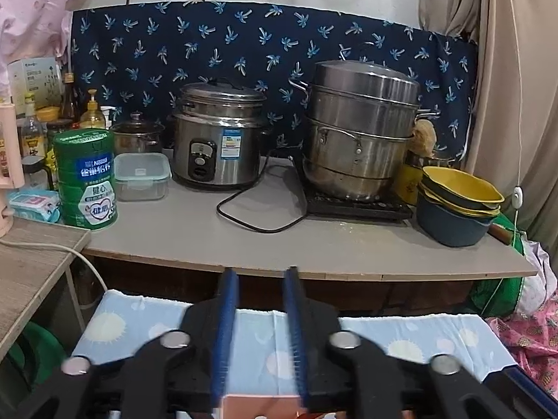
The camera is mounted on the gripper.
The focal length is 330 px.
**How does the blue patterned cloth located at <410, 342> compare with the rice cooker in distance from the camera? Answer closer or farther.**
Closer

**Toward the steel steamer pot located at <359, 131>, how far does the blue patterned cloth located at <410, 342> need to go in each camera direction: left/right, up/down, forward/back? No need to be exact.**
Left by 0.02 m; up by 0.37 m; forward by 0.26 m

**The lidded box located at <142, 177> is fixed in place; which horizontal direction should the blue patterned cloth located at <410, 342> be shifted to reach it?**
Left

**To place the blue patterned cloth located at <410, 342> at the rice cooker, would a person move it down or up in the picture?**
Up

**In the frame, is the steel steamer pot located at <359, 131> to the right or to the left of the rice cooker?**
Right

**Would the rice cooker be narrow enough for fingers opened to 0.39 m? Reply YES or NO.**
YES

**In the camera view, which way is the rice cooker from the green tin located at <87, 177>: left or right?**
Right

